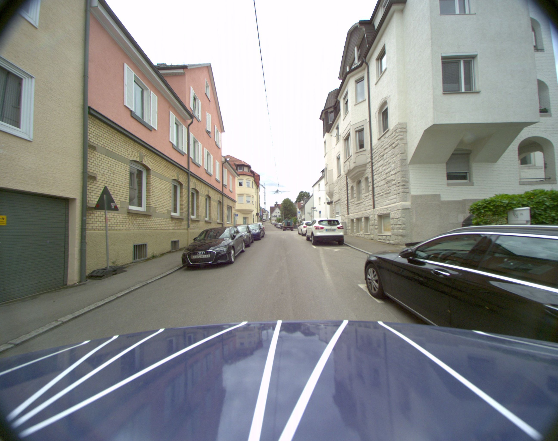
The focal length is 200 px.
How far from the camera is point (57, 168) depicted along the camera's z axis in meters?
5.08

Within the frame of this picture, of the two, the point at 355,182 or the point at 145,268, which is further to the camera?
the point at 355,182

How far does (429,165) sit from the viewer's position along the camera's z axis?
9171mm

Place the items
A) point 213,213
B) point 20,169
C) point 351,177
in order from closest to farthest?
point 20,169
point 351,177
point 213,213

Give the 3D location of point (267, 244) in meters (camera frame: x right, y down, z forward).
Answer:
(-0.85, 1.51, 13.55)

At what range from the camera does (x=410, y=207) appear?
29.6 feet

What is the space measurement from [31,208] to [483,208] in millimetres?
11409

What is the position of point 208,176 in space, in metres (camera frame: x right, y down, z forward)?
(-5.67, -3.66, 15.46)

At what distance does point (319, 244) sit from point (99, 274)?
10.3 meters

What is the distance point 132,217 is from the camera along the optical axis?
7572 mm

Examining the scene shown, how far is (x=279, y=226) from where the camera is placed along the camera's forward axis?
6219 cm

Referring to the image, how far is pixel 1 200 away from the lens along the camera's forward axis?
4186 millimetres

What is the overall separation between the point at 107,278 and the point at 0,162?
3.48m

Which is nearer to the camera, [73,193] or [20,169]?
[20,169]

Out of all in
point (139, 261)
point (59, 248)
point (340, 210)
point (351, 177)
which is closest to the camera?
point (59, 248)

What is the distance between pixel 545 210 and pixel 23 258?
41.7ft

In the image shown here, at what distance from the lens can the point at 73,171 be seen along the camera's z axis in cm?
544

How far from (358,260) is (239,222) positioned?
100ft

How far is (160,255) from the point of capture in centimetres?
922

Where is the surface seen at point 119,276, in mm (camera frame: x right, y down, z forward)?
(-5091, 1696, 6215)

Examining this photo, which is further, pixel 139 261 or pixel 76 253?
pixel 139 261

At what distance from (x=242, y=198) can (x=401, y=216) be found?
30260mm

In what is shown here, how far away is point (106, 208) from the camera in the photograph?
5.76m
